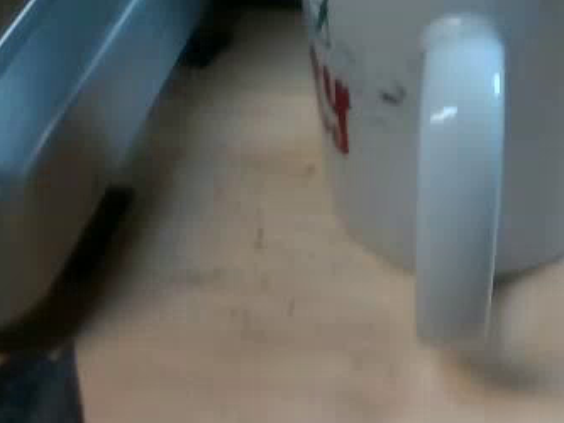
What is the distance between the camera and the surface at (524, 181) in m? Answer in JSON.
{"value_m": 0.248}
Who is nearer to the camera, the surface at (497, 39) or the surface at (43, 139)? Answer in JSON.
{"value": "surface at (497, 39)"}
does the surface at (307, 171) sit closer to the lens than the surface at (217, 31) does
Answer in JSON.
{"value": true}
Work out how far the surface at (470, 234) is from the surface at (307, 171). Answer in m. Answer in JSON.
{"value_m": 0.115}
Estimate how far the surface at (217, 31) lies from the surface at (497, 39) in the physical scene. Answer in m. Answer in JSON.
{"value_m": 0.172}
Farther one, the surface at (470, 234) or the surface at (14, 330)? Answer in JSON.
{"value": "surface at (14, 330)"}
